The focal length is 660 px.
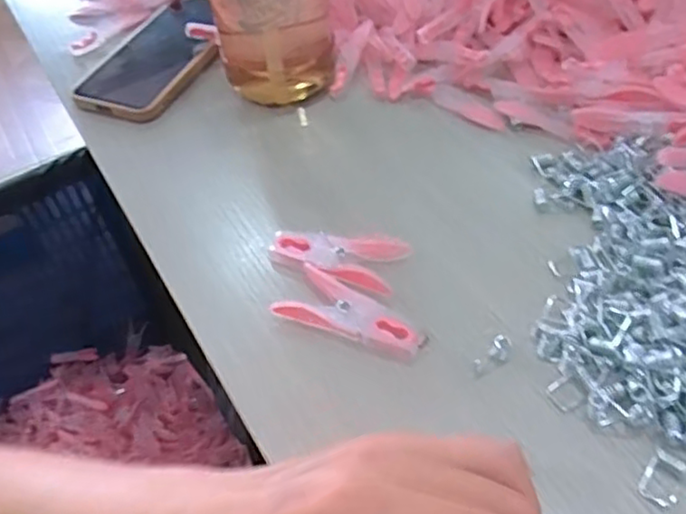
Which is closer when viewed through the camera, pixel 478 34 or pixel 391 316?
pixel 391 316

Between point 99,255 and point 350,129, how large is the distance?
0.817m

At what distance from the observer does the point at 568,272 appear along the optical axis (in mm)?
355

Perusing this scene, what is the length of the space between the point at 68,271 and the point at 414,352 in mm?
970

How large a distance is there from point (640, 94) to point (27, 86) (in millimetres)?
1683

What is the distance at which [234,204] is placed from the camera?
473 mm

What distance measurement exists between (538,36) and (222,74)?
23.8 centimetres

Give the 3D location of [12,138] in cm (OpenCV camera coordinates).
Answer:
(-81.7, -29.4, 164.0)

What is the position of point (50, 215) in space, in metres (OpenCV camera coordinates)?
(-0.459, -0.065, 1.042)

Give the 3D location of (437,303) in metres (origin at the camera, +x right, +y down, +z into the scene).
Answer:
(0.051, 0.025, 0.359)

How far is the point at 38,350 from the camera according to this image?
4.106 ft

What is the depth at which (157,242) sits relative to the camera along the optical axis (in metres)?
0.461

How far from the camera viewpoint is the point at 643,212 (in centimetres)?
37.0

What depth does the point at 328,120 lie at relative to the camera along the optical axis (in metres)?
0.474

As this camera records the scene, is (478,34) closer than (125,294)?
Yes

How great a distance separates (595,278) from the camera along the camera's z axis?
1.144 ft

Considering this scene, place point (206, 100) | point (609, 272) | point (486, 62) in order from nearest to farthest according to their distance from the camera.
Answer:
point (609, 272), point (486, 62), point (206, 100)

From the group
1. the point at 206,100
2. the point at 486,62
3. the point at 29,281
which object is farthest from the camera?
the point at 29,281

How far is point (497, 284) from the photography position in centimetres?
36.3

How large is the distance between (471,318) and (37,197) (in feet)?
2.805

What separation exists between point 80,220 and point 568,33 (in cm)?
85.1

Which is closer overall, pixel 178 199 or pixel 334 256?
pixel 334 256

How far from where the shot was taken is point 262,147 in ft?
1.581
